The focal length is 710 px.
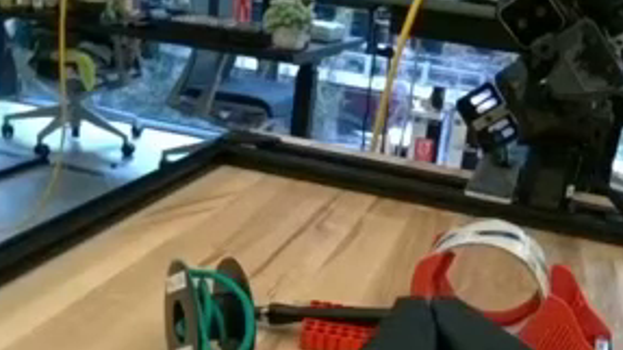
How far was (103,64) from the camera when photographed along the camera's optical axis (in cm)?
365.6

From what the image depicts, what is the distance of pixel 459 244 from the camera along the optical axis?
427mm

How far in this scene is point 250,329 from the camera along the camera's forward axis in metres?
0.389

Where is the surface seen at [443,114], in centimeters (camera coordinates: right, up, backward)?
(67.2, 30.3, -353.6)

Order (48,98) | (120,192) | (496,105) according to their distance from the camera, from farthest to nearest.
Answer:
1. (48,98)
2. (120,192)
3. (496,105)

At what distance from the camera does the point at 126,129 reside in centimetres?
371.6

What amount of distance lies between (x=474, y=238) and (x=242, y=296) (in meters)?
0.146

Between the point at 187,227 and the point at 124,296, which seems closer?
the point at 124,296

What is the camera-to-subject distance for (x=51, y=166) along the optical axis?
11.002 ft

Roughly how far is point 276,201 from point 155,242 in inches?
6.66

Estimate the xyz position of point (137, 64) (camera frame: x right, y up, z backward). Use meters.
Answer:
(-0.870, 0.554, -3.640)

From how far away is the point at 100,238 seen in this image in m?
0.593

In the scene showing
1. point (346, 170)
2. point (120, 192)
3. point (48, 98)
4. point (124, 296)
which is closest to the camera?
point (124, 296)

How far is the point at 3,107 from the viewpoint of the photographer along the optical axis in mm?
3731

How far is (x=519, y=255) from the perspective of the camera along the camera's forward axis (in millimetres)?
418

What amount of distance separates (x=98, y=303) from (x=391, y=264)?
0.808ft

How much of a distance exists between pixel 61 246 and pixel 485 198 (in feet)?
1.409

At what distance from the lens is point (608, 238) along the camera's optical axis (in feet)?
2.342

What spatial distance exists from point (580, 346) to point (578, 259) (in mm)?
269

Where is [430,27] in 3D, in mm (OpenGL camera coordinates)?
(201, 245, -1176)

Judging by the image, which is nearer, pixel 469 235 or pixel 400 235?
pixel 469 235

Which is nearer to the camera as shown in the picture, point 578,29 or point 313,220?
point 578,29

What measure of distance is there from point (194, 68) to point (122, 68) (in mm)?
478
